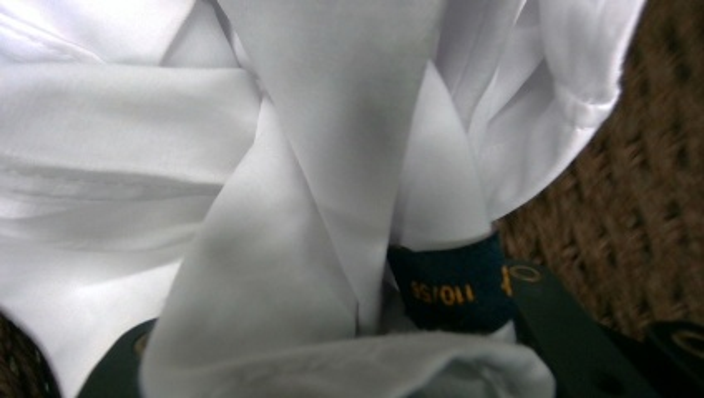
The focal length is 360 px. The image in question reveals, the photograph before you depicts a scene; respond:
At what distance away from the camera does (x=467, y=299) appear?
0.065m

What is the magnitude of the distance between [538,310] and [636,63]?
102mm

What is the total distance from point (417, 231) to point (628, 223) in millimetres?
96

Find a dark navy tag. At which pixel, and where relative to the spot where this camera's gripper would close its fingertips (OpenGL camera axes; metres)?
(452, 287), offset (0.009, -0.009, 0.048)

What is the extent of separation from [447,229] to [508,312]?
0.76 inches

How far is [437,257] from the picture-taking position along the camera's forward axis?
2.59 inches

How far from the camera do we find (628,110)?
11.8 centimetres

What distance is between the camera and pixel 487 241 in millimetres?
65

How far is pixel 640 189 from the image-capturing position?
0.119m

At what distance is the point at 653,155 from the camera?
118 millimetres

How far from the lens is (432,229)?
0.066 m

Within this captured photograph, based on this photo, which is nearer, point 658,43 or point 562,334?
point 562,334

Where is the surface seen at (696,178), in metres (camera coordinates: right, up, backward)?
(0.112, 0.007, -0.117)

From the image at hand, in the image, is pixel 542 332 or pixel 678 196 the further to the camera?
pixel 678 196

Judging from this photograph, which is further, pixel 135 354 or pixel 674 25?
pixel 674 25

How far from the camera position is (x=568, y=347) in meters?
0.056

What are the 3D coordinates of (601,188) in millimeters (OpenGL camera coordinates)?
(84, 4, -120)
